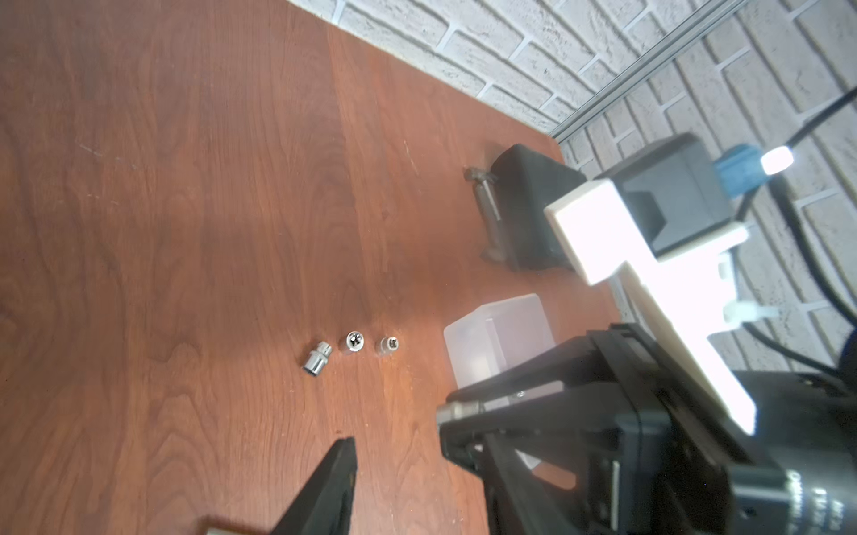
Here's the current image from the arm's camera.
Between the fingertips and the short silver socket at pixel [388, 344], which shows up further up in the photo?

The short silver socket at pixel [388, 344]

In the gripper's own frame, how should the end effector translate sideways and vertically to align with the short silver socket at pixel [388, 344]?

Left by 32 mm and down by 97 mm

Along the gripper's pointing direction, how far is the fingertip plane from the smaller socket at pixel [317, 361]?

131 mm

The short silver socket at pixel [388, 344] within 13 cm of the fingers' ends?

No

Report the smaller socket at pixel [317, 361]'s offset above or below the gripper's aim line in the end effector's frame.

Down by 85 mm

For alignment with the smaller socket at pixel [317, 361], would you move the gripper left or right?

Left

